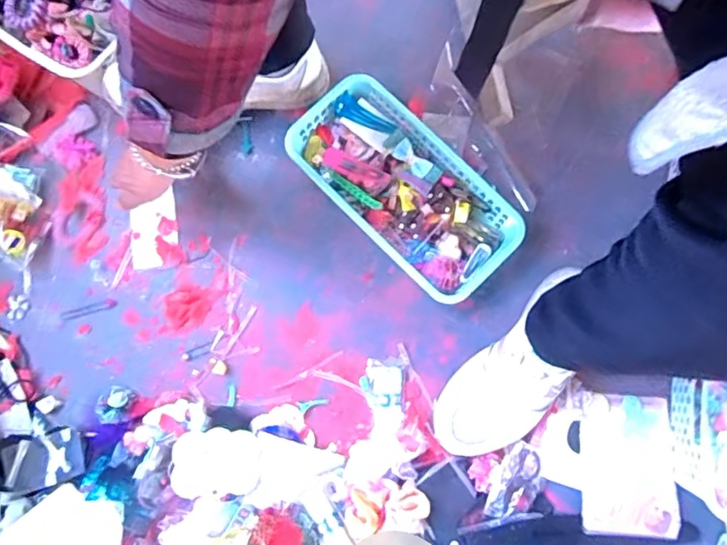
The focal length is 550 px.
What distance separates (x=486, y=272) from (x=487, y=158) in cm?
14.7

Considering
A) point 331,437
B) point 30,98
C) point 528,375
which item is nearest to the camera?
point 528,375

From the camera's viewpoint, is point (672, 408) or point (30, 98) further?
point (30, 98)

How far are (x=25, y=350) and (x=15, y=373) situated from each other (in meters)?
0.027

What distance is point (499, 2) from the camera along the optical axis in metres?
0.351

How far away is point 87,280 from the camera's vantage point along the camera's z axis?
0.638 metres

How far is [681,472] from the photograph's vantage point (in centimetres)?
56.0

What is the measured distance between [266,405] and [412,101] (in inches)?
15.53

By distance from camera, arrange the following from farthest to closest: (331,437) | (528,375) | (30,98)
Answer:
(30,98) > (331,437) > (528,375)

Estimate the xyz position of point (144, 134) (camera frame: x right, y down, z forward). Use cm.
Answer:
(-17.0, -10.8, 43.3)

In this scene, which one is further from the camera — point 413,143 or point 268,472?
point 413,143

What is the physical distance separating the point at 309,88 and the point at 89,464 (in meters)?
0.477

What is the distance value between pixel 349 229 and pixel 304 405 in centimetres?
20.6

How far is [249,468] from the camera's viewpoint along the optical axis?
0.559 metres

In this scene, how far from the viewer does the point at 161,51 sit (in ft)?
1.170

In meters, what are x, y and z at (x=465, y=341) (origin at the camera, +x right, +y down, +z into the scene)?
(0.114, 0.077, 0.608)

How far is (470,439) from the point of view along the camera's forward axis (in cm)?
54.8

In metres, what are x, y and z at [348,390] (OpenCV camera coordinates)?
(-0.016, 0.130, 0.602)

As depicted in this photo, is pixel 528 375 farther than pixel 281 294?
No

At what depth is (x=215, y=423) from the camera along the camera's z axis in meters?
0.577

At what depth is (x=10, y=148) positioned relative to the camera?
25.54 inches

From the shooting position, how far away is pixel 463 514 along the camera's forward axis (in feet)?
1.843

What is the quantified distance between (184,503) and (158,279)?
24.6 centimetres
